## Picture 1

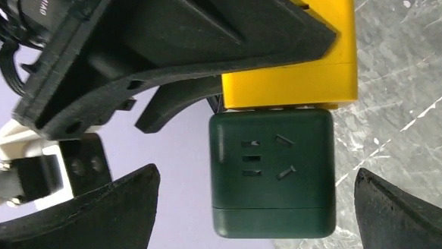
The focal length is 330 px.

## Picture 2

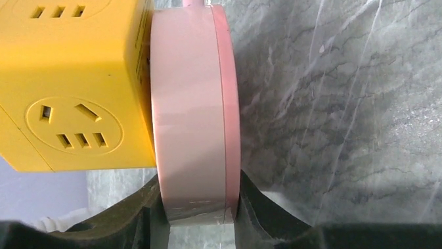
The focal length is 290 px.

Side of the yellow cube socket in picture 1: right.
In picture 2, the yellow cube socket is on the left.
